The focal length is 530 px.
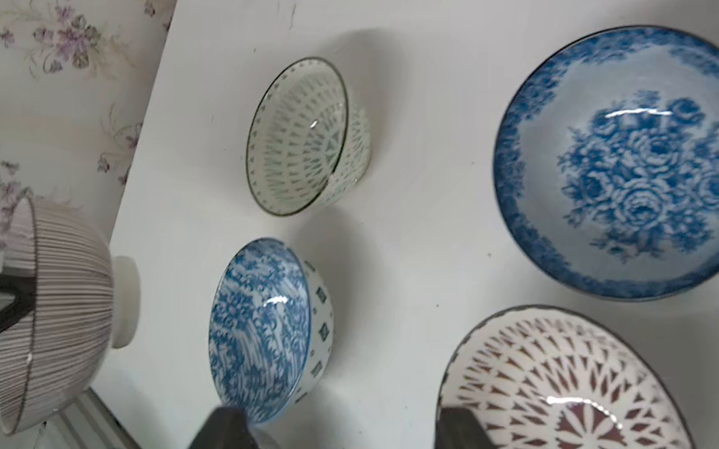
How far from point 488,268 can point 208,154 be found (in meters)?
0.361

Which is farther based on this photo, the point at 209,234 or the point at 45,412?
the point at 209,234

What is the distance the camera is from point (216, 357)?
1.400 ft

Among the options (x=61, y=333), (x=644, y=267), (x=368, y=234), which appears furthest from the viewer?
(x=368, y=234)

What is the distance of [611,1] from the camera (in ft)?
1.009

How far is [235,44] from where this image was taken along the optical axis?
0.586m

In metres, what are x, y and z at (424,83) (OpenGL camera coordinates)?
(0.048, 0.100, -0.392)

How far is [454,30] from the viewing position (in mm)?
381

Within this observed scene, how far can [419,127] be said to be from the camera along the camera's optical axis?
1.278 ft

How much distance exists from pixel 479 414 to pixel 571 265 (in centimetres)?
8.7

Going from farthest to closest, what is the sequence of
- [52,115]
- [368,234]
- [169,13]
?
1. [169,13]
2. [52,115]
3. [368,234]

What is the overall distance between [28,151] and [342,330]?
52.8 cm

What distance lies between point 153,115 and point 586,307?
59.7cm

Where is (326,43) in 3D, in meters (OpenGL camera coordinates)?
(-0.031, 0.159, -0.478)

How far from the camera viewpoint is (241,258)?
1.396ft

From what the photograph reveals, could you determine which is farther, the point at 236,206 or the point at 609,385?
the point at 236,206

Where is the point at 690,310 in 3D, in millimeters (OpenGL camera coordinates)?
(153, -34, -268)

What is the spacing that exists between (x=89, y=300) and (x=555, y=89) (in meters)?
0.272

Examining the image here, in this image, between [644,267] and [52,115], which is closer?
[644,267]

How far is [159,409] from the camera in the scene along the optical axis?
56.5 cm

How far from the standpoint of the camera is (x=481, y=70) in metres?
0.360

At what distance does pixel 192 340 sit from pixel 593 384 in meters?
0.387

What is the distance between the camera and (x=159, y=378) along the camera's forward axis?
0.575 m
